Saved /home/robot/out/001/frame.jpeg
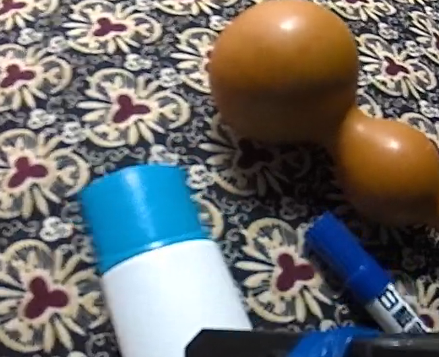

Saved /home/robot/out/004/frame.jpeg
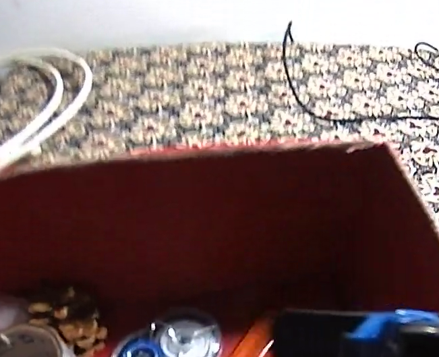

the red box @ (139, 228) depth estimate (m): 0.269
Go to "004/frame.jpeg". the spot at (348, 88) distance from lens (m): 0.540
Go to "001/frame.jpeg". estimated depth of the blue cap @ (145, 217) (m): 0.155
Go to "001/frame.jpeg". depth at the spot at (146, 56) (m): 0.217
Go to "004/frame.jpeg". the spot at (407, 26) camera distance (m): 0.612
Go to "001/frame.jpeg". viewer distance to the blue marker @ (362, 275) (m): 0.170
